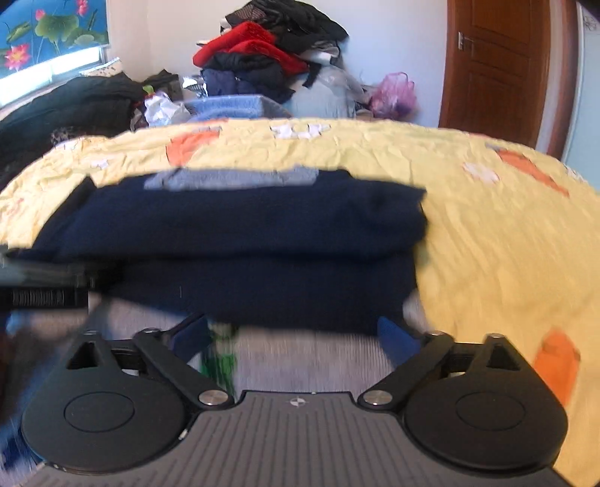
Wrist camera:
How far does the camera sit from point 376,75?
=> 175.5 cm from the camera.
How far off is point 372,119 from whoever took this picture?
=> 162.7 cm, roughly.
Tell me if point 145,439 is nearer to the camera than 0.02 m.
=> Nope.
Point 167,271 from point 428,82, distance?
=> Roughly 223.8 cm.
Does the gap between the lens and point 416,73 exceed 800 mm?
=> Yep.
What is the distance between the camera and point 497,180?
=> I'd estimate 30.4 cm.
